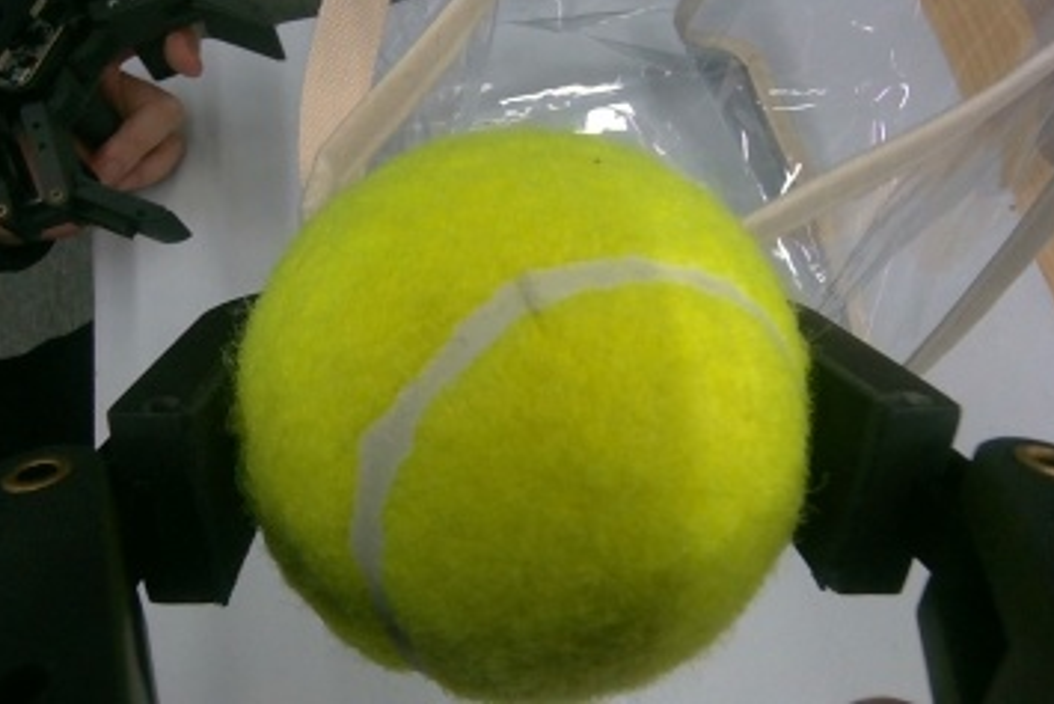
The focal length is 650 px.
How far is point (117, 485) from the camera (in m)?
0.074
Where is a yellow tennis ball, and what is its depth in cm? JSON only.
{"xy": [524, 354], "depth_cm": 5.7}
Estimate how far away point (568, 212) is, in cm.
6.4
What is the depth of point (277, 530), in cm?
7.0
